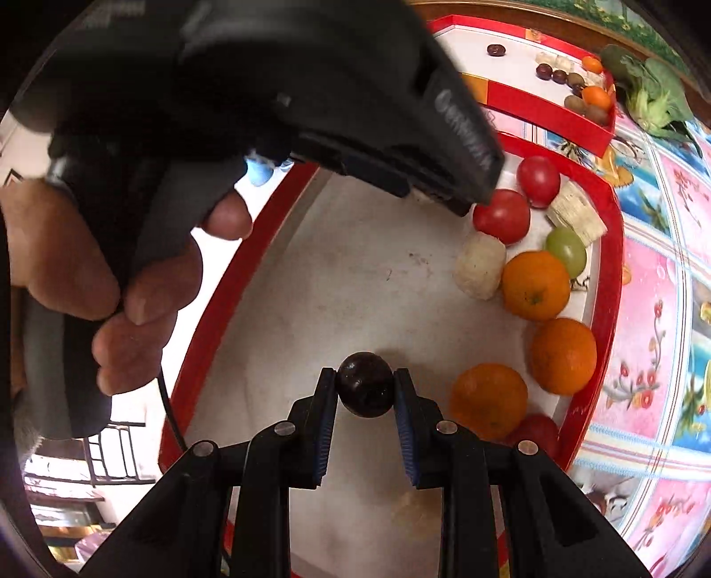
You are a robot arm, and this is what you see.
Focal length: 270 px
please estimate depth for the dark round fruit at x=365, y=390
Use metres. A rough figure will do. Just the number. 0.11
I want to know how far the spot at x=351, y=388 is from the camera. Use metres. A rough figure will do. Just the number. 0.11
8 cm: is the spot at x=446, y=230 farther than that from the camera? Yes.
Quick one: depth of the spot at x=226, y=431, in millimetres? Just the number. 152
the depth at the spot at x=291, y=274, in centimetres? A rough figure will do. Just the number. 17
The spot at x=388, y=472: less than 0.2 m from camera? Yes.
